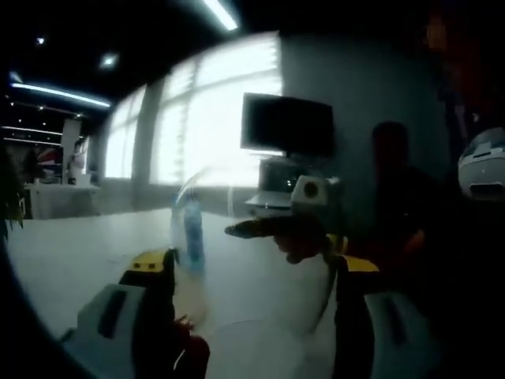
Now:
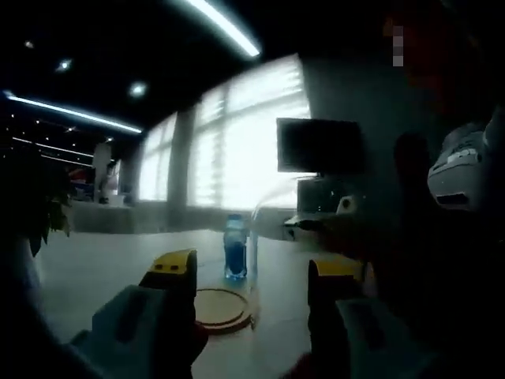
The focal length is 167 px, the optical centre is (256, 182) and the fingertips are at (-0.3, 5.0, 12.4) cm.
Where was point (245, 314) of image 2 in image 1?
[206, 311]
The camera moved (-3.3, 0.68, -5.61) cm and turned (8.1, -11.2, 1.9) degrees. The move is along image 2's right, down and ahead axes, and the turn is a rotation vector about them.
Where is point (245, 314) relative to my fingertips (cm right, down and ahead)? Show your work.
Same point in image 1: (206, 311)
Lens distortion: too large to triangulate
Depth ≈ 25.2 cm
Right of the camera ≈ -2.3 cm
Down from the camera ≈ 25.8 cm
From the fingertips = (right, down, depth) - fingertips = (-2.3, 25.8, 25.2) - (-0.3, 5.0, 12.4) = (-2.0, 20.8, 12.8) cm
Would the fingertips close on that exact spot? no
